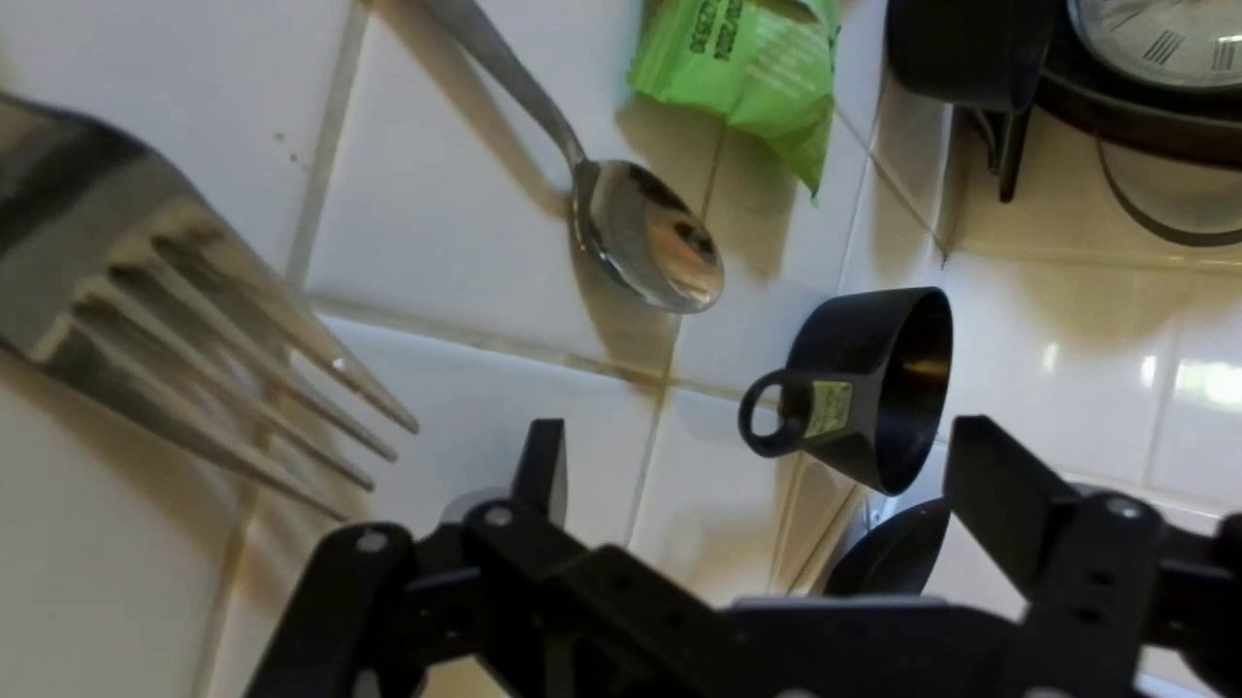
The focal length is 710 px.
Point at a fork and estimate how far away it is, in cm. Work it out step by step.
Position in the image: (146, 309)
Endpoints: (97, 402), (234, 229)
Size in the image = √((234 − 97)² + (402 − 229)²) = 221 px
Real size ≈ 2.8 cm
Distance = focal length × real size / size in the image = 710 × 2.8 / 221 = 9.0 cm
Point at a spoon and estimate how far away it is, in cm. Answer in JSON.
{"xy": [650, 237], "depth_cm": 16.4}
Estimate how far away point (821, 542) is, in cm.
33.0
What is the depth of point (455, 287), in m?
0.139
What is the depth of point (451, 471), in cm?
14.6
